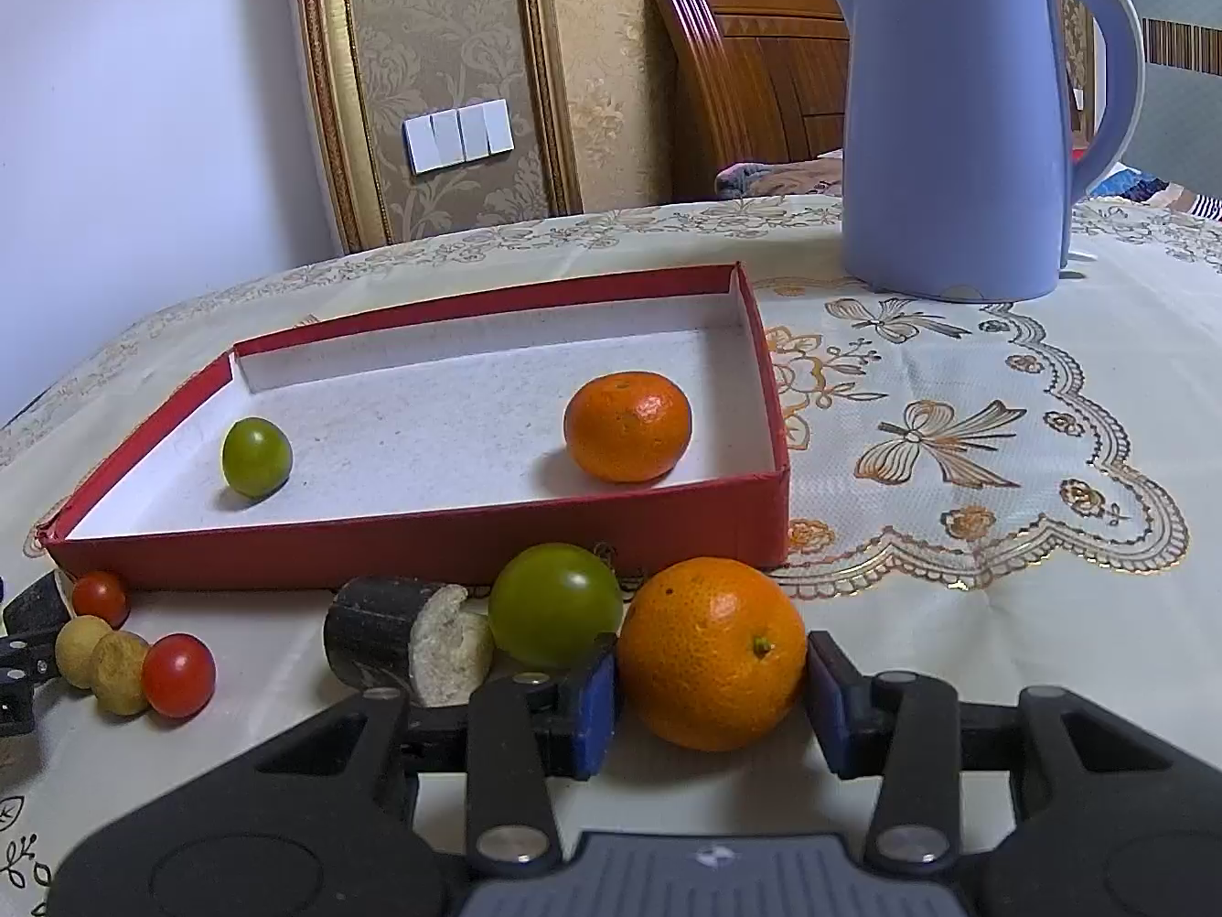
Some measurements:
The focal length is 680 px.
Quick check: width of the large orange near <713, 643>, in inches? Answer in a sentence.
The large orange near <713, 643> has a width of 1.4 inches.
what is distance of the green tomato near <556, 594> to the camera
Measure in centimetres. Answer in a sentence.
The distance from the camera to the green tomato near <556, 594> is 16.0 centimetres.
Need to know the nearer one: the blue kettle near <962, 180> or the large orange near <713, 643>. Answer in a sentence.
For the blue kettle near <962, 180> versus the large orange near <713, 643>, closer to the camera is the large orange.
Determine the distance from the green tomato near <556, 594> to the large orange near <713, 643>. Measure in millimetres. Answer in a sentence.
The distance from the green tomato near <556, 594> to the large orange near <713, 643> is 55 millimetres.
